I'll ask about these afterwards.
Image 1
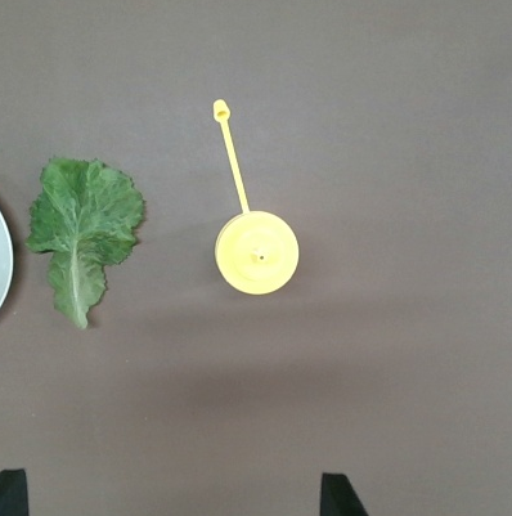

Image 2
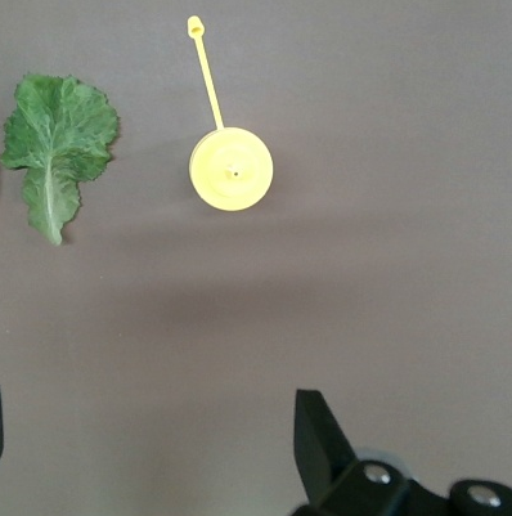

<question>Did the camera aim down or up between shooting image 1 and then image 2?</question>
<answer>down</answer>
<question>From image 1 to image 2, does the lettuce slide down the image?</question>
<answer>no</answer>
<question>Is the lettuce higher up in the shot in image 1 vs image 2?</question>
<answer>no</answer>
